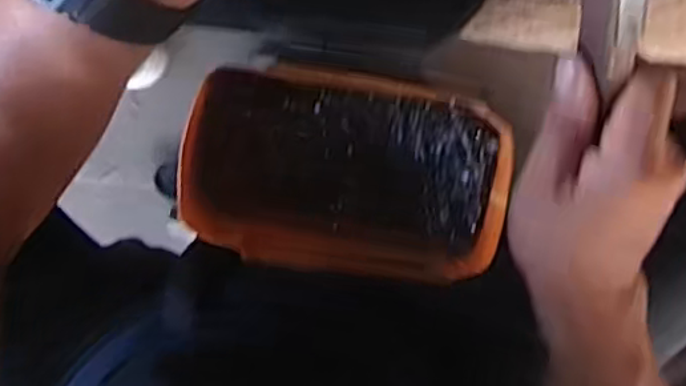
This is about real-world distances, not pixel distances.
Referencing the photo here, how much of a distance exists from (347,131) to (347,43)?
0.41 m

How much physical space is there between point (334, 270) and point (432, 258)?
7.1 centimetres

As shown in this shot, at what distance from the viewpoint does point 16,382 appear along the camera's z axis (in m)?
0.55

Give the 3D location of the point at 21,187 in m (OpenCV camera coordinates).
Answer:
(-0.140, -0.003, 0.346)

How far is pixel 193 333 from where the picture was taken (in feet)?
1.69

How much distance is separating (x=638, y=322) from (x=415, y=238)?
18.5 cm

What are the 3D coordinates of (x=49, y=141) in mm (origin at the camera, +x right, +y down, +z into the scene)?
(-127, -22, 343)

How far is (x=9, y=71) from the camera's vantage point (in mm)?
313

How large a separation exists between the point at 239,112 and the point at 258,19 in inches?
17.02

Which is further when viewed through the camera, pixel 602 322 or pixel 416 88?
pixel 416 88

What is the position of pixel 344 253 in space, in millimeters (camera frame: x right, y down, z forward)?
(1, 41, 542)

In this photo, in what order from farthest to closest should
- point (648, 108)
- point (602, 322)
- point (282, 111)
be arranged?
point (282, 111)
point (602, 322)
point (648, 108)

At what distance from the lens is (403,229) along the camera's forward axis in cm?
56.1

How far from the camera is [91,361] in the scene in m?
0.54

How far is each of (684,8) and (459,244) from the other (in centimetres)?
21.6

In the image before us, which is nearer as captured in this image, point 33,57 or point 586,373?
point 33,57

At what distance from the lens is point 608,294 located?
0.40 m

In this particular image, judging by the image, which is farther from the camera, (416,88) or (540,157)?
(416,88)

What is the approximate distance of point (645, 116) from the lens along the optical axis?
35.1cm

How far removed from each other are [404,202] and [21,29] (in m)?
0.31

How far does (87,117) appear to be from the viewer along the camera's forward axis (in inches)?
13.90

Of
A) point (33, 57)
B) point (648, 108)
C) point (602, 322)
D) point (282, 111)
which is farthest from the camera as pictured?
point (282, 111)

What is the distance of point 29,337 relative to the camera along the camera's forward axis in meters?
0.55
